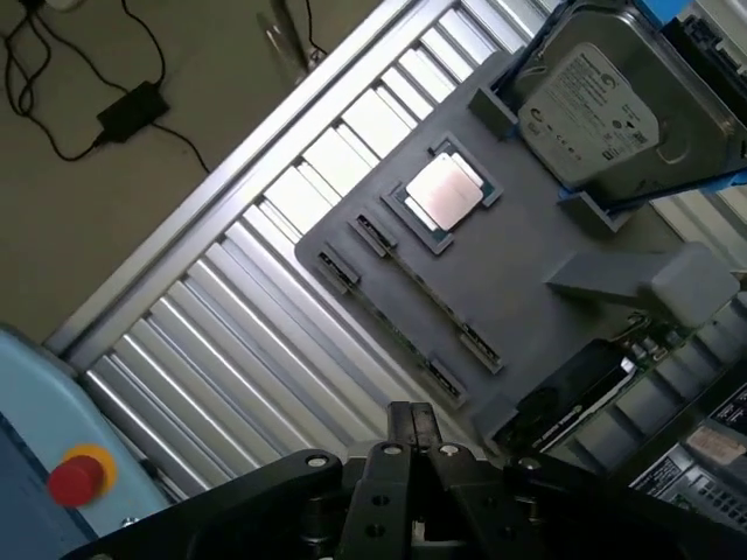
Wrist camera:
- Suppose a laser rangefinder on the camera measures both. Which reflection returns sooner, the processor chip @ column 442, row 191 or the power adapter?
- The processor chip
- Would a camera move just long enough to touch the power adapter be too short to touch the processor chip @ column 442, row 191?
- No
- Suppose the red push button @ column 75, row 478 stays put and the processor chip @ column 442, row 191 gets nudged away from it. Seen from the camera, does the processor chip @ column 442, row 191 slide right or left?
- Right
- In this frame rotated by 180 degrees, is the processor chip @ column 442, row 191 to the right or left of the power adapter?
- Left
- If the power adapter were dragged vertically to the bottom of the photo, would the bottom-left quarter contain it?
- Yes
